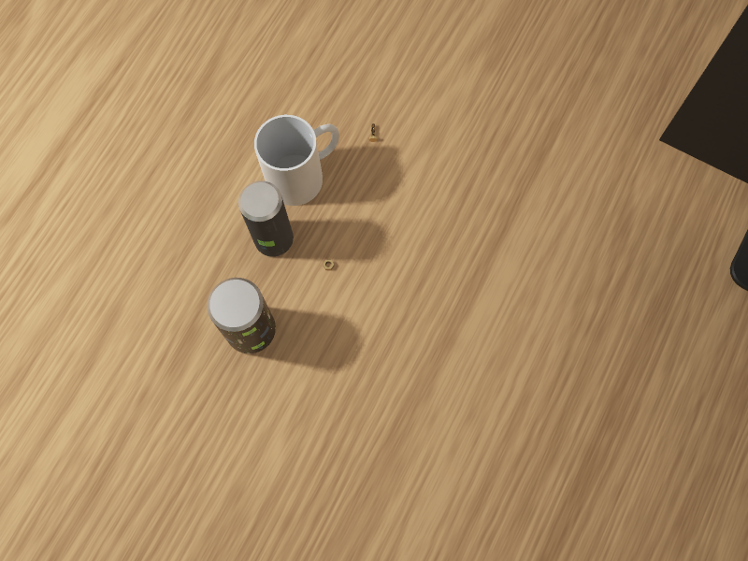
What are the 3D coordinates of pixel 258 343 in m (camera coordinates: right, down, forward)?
(-0.144, 0.079, 1.046)

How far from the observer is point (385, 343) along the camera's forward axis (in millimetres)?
1084

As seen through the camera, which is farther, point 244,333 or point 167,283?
point 167,283

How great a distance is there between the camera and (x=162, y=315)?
43.31 inches

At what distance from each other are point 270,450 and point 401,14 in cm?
65.5

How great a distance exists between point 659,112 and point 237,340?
667mm

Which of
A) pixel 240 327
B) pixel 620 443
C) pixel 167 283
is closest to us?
pixel 240 327

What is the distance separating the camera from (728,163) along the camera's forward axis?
1.02 m

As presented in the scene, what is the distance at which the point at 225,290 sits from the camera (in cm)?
98.1

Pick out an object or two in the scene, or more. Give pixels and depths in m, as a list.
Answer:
- can [241,315]: 0.971 m

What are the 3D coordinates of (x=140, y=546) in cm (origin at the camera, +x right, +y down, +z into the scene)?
(-28.1, 32.1, 101.1)

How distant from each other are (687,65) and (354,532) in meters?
0.80

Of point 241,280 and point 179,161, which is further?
point 179,161

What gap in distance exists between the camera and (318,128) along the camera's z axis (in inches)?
42.23

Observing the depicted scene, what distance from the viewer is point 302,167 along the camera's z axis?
41.23 inches

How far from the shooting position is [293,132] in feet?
3.61

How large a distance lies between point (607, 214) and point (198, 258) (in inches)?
21.78

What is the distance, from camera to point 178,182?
3.800 ft
